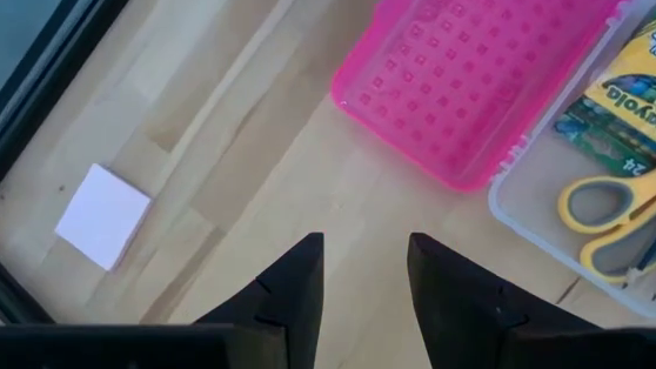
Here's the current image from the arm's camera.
- Find the distance between the pink lid seen at x=481, y=62 and the camera. Give it in centimeters.
= 30.1
- Nearer to camera: the spot at pixel x=126, y=151, or the spot at pixel x=508, y=319?
= spot at pixel x=508, y=319
- Check which of the spot at pixel x=104, y=207 and the spot at pixel x=593, y=248 is farther from the camera.
= spot at pixel x=104, y=207
- what depth is the spot at pixel x=627, y=102 at
Give it in centimeters.
= 25.1
- What depth does the camera see the spot at pixel x=435, y=170 at in centimeters?
= 28.8
- Compute the norm of the vector from the pink lid seen at x=481, y=62 to the spot at pixel x=627, y=102. Give it in centimeters.
= 10.2
